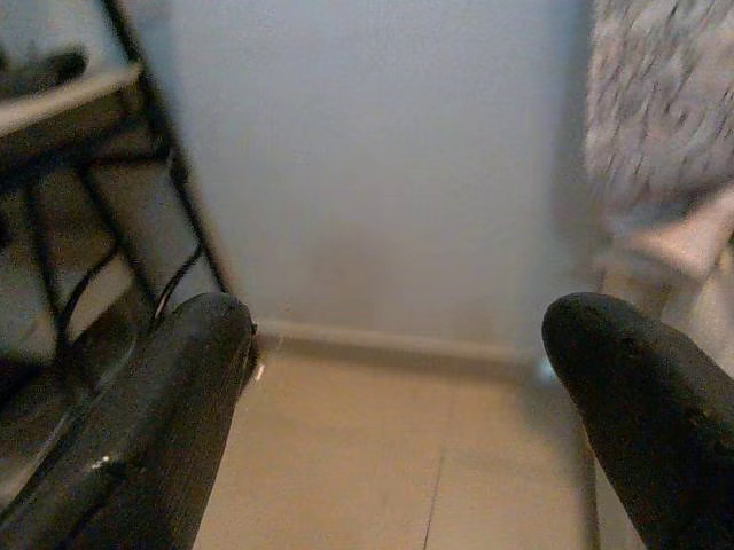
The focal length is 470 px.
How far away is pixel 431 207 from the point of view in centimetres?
74.0

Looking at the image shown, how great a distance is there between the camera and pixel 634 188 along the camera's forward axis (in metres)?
0.429

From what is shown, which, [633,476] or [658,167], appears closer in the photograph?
[633,476]

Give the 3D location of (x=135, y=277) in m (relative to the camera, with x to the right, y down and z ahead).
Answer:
(-0.478, 0.013, 0.959)

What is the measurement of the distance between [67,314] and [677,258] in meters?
0.901

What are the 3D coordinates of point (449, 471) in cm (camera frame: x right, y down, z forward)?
(14.2, 35.1, 81.6)

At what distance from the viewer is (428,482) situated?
2.649 feet

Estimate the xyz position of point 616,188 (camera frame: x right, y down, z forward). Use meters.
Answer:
(0.235, -0.078, 0.438)

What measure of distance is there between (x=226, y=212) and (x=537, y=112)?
0.558m

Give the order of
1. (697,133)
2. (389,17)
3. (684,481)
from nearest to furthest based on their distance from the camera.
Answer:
(684,481), (697,133), (389,17)

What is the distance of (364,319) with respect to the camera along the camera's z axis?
0.920 m

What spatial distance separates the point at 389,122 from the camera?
67.7 centimetres

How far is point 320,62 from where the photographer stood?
654 millimetres

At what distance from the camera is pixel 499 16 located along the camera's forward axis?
0.555 m

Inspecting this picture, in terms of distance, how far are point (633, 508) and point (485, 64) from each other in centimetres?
60.8

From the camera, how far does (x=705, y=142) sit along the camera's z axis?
14.90 inches

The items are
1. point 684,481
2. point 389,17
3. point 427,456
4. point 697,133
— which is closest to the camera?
point 684,481

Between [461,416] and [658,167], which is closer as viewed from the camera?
[658,167]

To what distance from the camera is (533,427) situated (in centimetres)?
84.3

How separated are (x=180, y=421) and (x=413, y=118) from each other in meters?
0.649

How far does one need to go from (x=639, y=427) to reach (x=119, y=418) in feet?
0.247

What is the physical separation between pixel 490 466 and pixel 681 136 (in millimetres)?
619

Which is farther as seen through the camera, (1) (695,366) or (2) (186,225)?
(2) (186,225)
